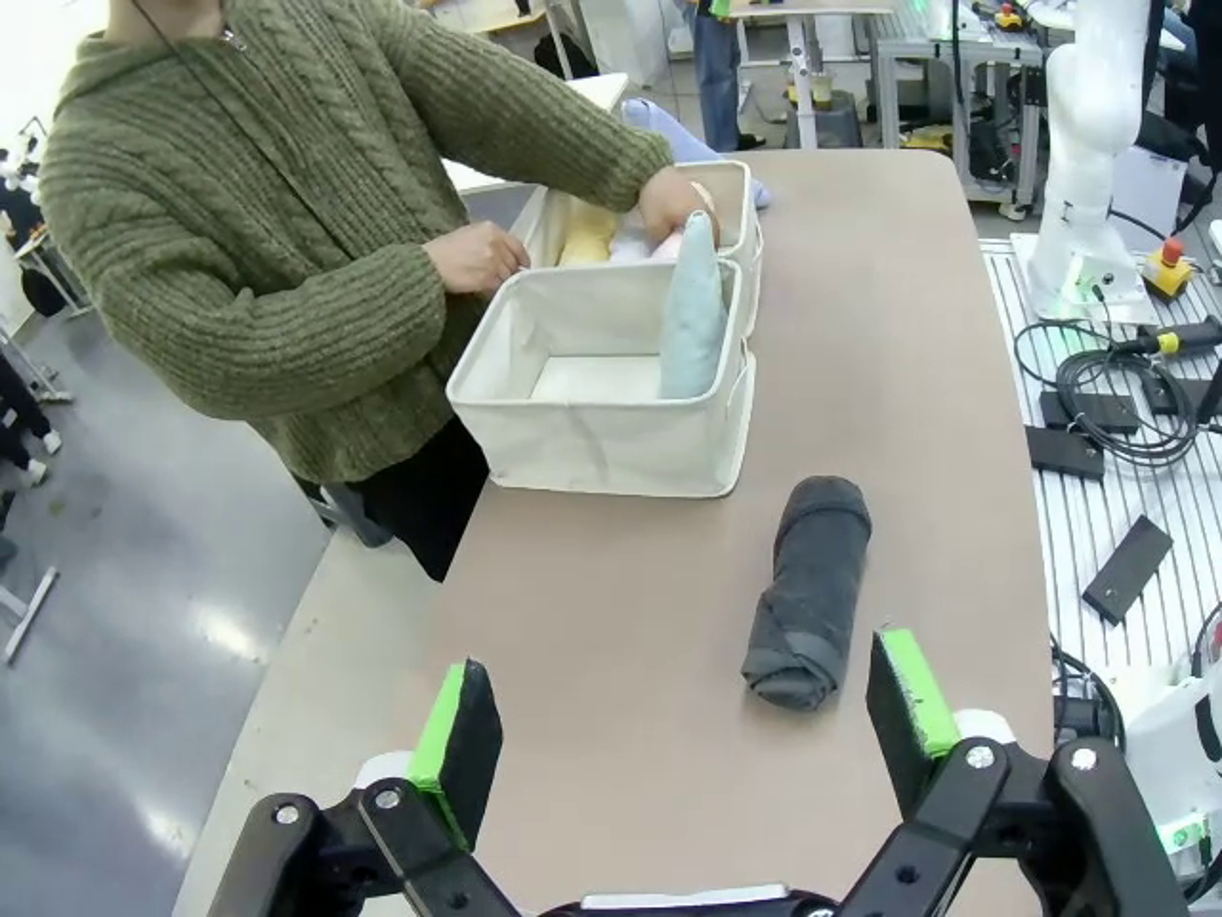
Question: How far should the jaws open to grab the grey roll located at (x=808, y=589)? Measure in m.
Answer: 0.075 meters

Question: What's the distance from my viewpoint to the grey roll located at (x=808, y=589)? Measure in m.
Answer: 0.532 meters

